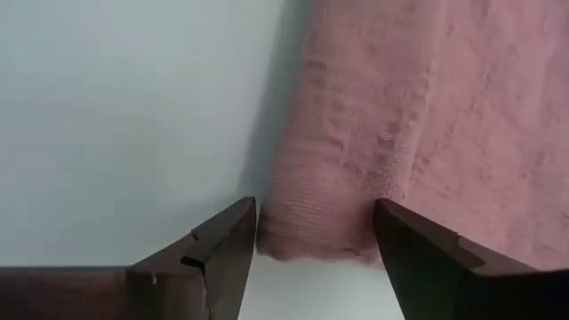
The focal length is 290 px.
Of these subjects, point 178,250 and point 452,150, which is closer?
point 178,250

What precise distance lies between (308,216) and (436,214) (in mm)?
74

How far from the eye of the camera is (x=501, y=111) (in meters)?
0.159

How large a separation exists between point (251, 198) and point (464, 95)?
123 millimetres

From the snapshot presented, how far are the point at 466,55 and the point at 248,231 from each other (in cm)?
14.1

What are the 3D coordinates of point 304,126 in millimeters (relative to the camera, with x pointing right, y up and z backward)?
(7, 13, -108)

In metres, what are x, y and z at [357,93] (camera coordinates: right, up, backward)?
(0.028, 0.026, -0.109)

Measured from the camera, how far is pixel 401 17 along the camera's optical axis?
114 millimetres

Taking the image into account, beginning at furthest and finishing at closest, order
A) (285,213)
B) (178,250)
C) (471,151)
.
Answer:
(471,151), (285,213), (178,250)

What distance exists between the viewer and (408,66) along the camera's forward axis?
0.377 ft

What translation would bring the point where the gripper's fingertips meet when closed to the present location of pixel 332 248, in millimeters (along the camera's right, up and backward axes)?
(8, -15, 0)

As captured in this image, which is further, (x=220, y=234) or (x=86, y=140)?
(x=86, y=140)

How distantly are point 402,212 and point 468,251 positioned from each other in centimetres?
2.6

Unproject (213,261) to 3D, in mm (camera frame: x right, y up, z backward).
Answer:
(-15, -22, -62)

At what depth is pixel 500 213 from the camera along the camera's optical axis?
0.532 ft

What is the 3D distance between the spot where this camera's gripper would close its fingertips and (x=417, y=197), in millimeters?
57

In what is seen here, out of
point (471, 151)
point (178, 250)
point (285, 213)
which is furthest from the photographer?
point (471, 151)

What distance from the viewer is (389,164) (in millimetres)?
112

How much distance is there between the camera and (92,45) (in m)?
0.111

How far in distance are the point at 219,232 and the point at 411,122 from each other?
8.6 centimetres

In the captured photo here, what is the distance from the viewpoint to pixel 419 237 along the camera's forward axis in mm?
76

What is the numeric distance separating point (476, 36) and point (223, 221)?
0.518 ft

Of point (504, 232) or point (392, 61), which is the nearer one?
point (392, 61)

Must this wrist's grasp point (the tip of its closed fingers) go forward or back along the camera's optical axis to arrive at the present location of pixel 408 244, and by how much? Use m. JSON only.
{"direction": "back", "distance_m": 0.028}

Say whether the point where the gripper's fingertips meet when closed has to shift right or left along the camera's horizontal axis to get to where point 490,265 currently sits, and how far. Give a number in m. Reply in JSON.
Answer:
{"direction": "right", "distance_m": 0.033}

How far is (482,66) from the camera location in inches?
5.98

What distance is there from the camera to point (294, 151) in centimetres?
10.8
